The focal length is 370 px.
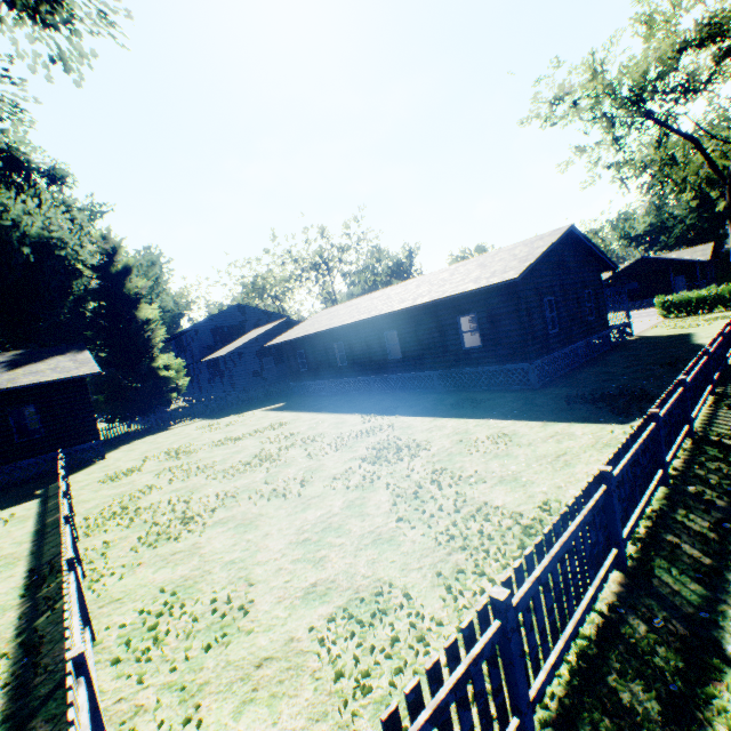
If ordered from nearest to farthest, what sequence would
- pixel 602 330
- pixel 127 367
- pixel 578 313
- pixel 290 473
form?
pixel 290 473
pixel 578 313
pixel 602 330
pixel 127 367

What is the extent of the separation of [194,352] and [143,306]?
11.6 meters

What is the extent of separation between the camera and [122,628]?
17.3 ft

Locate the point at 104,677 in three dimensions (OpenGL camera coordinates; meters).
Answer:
(-3.17, -3.79, -4.44)

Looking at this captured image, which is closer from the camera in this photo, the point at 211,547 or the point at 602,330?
the point at 211,547

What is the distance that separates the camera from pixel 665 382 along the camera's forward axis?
12.1 meters

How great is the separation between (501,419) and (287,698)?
9.62 metres

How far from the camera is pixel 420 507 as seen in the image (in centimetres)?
704

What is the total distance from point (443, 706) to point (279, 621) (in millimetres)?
3213

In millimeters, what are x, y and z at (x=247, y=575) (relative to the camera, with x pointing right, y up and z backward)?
(-1934, -3429, -5980)

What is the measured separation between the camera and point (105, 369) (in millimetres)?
59344

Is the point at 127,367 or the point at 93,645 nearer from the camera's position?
the point at 93,645

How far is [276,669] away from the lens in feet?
13.3

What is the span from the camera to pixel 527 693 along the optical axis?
9.21 feet

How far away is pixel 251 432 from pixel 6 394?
11.1 metres

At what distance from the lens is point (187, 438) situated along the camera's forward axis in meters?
20.4

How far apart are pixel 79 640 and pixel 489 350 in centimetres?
1546

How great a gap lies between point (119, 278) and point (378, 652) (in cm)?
3145

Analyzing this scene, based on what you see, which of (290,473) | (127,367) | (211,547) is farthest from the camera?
(127,367)

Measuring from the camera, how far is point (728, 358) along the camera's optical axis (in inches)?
500

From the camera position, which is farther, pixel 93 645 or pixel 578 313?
pixel 578 313

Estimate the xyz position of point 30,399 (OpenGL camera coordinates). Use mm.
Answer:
(-15907, -1599, -17344)

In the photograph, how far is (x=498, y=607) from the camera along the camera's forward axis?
107 inches
